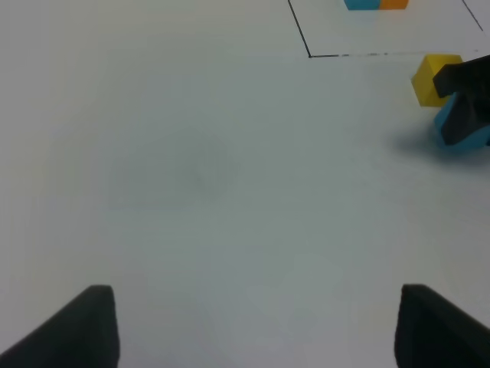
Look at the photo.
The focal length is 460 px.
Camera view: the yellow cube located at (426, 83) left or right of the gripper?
right

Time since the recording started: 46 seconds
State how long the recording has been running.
46 seconds

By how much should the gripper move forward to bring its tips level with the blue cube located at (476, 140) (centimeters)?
31.6

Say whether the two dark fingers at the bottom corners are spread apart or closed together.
They are spread wide apart.

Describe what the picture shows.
A mostly bare pale surface with a few colourful blocks near the top and right edges, a black object at the right, and dark gripper fingers in the bottom corners.

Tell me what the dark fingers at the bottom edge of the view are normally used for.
They are used for gripping and picking up objects.

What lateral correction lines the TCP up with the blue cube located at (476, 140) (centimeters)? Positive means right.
21.1

